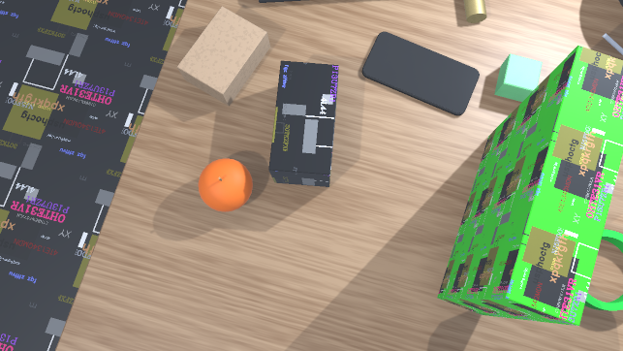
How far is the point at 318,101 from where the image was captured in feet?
2.098

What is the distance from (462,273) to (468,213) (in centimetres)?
10.3

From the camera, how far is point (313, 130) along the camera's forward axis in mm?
632

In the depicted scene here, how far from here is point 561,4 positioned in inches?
28.97

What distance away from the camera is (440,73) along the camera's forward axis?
711 mm

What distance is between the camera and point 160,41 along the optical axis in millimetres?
1434

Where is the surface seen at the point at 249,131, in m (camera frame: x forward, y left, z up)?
(0.711, 0.079, 0.056)

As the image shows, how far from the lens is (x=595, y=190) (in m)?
0.415

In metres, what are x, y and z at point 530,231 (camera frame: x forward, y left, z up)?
(0.410, -0.164, -0.042)

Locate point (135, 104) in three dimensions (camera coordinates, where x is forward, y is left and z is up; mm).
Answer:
(1400, 437, 178)

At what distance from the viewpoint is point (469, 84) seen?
0.707 m

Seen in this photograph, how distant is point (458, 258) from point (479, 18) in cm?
32.4

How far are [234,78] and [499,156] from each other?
1.066 feet

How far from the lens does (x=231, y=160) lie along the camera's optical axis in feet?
2.155

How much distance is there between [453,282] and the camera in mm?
595
